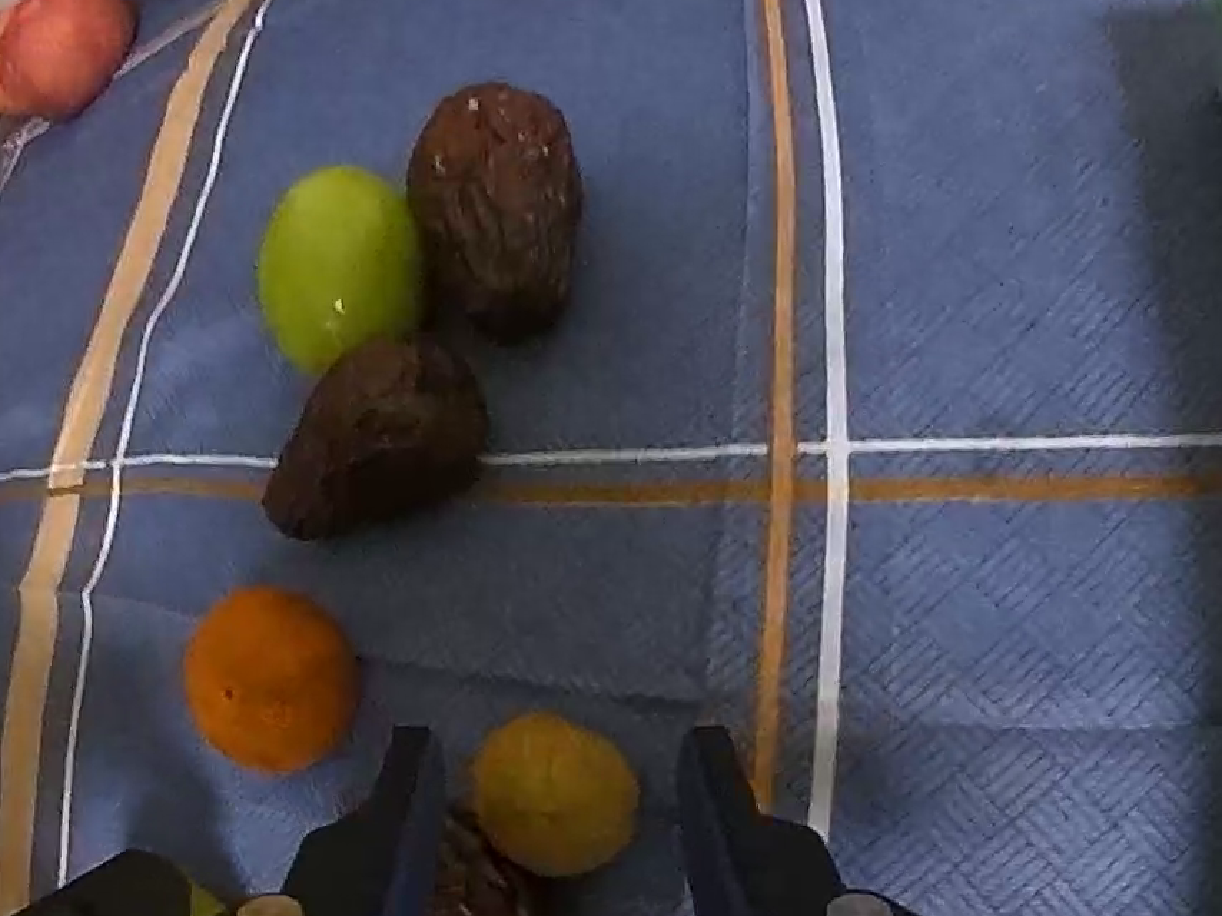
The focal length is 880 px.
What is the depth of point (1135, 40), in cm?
12.9
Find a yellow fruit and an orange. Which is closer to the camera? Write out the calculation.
Yellow fruit: at (558, 793), depth ≈ 12.8 cm
Orange: at (265, 664), depth ≈ 15.8 cm
Compare the depths: 12.8 < 15.8
Closer: yellow fruit
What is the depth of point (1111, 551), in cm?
11.5
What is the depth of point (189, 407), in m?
0.23
